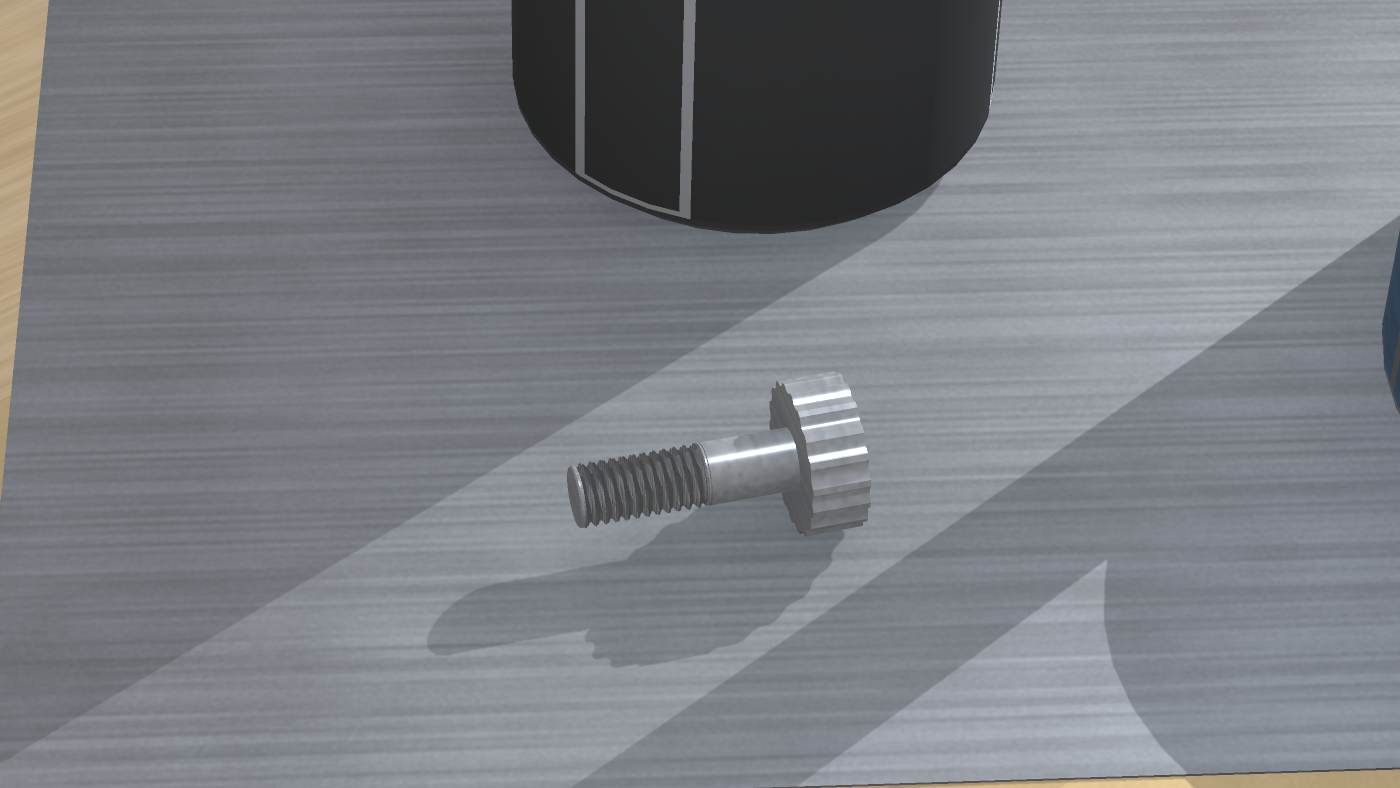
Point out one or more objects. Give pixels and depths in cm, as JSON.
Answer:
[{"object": "bolt", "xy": [748, 466], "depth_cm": 47.9}]

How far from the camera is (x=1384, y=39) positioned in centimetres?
56.2

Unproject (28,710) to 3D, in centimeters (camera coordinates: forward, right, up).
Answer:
(46.5, -7.8, -3.7)

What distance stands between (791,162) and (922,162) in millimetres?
21

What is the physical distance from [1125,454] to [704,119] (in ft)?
0.226

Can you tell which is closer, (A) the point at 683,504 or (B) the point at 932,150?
(A) the point at 683,504

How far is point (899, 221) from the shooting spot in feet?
1.743

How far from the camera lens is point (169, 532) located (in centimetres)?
48.6

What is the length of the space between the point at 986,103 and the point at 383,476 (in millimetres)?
102

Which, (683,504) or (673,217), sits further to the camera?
(673,217)

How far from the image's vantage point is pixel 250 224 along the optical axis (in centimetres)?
52.8

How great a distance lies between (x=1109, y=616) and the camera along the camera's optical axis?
47.9cm

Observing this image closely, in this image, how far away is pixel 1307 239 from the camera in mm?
530

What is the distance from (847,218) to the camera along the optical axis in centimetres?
52.5

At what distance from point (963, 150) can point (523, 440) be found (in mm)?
77

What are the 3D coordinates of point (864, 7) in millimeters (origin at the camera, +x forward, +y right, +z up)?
(501, 21, 49)

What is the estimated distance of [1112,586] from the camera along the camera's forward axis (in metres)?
0.483
